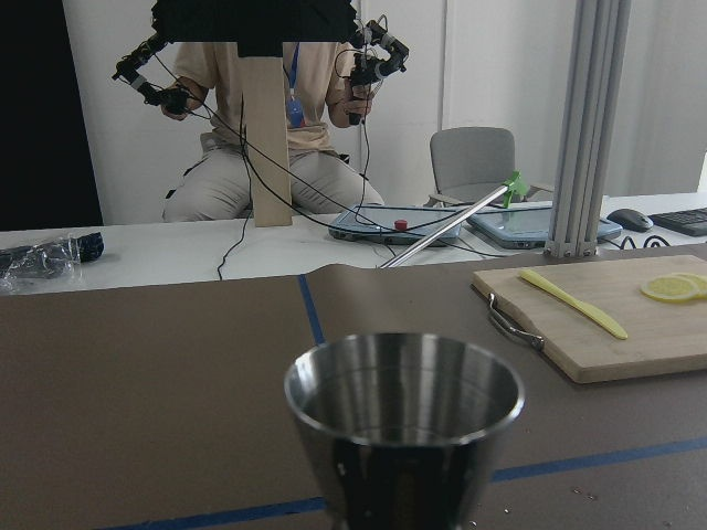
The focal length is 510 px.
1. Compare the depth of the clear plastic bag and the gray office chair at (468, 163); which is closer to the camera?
the clear plastic bag
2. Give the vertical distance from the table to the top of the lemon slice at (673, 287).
26 mm
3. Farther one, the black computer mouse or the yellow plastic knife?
the black computer mouse
